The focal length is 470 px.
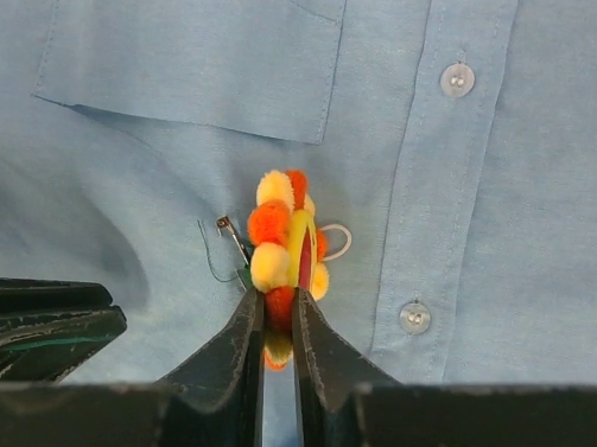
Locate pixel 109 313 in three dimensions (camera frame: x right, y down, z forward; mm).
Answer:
(-69, 33, 167)

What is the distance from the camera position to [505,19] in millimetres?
162

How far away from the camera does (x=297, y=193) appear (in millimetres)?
152

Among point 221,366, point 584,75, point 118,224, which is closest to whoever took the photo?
point 221,366

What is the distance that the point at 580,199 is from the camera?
166 mm

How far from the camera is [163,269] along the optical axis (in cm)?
18.8

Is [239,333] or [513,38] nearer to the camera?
[239,333]

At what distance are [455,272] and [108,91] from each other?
0.15m

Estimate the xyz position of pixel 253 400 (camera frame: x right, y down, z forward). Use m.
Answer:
(-0.009, 0.037, 0.095)

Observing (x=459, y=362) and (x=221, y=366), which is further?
(x=459, y=362)

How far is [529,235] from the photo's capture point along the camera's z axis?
0.17 meters

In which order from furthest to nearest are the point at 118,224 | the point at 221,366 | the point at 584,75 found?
the point at 118,224 → the point at 584,75 → the point at 221,366

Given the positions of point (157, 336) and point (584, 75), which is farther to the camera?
point (157, 336)

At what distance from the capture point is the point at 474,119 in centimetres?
16.8

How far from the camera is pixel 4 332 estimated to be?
0.445 ft

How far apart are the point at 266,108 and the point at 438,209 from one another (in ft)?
0.24

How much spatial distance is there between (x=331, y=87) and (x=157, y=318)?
116 millimetres

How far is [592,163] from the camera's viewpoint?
0.536 ft

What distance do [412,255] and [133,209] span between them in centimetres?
11.2

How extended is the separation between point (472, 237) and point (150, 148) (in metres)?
0.13

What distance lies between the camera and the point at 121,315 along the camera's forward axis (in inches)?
6.70

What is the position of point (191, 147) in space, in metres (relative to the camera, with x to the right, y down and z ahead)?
(-0.042, -0.030, 0.181)

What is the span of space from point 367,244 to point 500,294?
0.174ft
